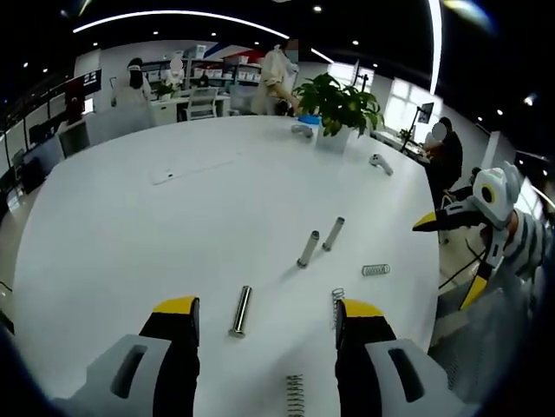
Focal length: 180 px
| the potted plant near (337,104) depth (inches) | 22.8 |
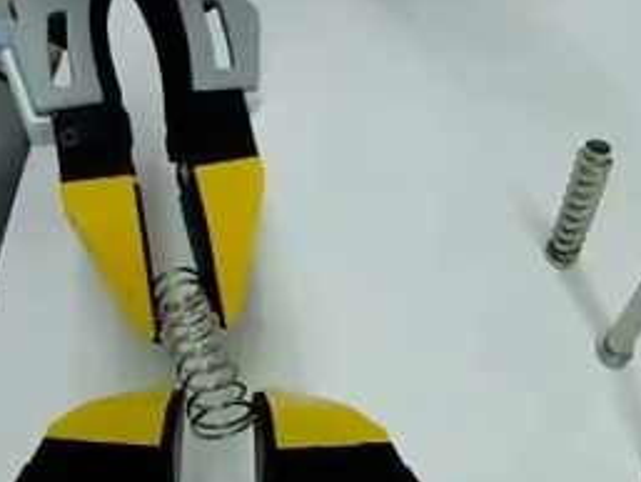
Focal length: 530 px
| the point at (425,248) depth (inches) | 9.1 |
